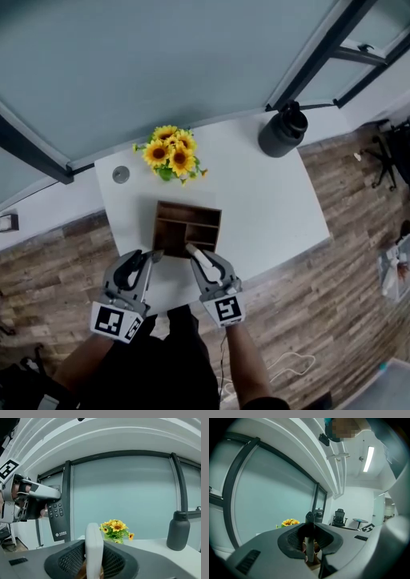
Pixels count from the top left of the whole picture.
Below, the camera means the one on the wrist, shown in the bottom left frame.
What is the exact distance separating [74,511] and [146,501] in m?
0.99

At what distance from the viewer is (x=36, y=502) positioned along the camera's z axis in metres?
0.13

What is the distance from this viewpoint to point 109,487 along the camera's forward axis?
0.89 meters

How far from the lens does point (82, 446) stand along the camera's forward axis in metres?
0.77

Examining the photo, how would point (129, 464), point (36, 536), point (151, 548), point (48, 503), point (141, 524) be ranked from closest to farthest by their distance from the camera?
point (48, 503) < point (151, 548) < point (141, 524) < point (129, 464) < point (36, 536)

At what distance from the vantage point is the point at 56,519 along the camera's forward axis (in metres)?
0.14

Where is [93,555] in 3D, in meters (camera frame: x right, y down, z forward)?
(-0.008, 0.077, 0.072)

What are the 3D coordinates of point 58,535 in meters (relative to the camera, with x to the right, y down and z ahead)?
(-0.096, 0.085, 0.126)

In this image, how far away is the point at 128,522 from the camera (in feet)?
2.56

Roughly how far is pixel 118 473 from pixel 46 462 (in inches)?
47.28

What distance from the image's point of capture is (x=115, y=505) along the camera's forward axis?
0.84 m

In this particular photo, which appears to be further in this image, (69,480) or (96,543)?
(69,480)

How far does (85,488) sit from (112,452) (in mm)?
633

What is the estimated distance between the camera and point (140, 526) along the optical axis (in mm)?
737

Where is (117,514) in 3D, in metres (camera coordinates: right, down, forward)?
(0.218, 0.201, 0.823)

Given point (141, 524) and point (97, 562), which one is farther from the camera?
point (141, 524)

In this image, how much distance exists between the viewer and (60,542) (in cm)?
95.4

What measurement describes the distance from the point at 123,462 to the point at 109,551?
104.2 centimetres

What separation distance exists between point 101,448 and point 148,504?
3.033ft

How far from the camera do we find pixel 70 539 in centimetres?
90.8

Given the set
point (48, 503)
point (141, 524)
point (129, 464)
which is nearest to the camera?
point (48, 503)

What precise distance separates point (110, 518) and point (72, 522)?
1.933 feet
